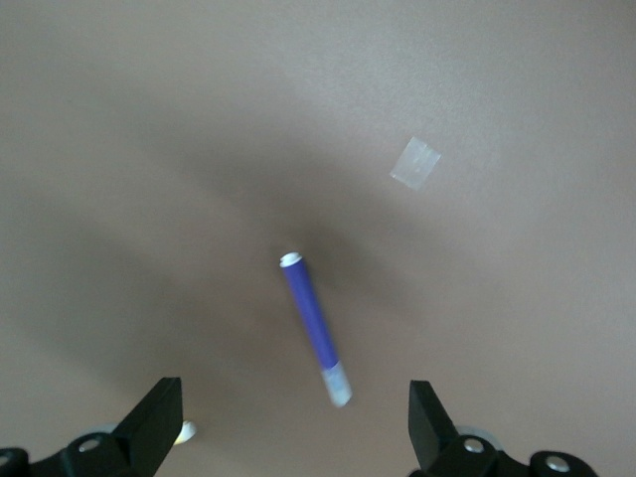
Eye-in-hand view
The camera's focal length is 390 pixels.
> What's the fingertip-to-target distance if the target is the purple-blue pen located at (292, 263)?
About 132 mm.
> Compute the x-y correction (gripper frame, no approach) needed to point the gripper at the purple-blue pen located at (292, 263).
The in-plane displacement from the gripper axis to the purple-blue pen located at (292, 263) amounts to 11 mm left and 36 mm up.
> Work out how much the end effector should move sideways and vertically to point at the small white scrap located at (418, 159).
Needs 77 mm right and 110 mm up to point at the small white scrap located at (418, 159).
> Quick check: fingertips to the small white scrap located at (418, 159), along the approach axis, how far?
110 mm or so.
